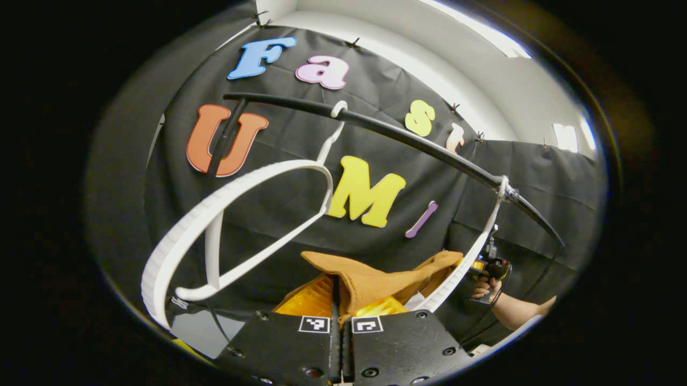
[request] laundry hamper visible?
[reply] No.
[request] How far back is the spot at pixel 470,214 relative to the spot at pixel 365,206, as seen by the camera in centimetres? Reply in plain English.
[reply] 17.6 cm.
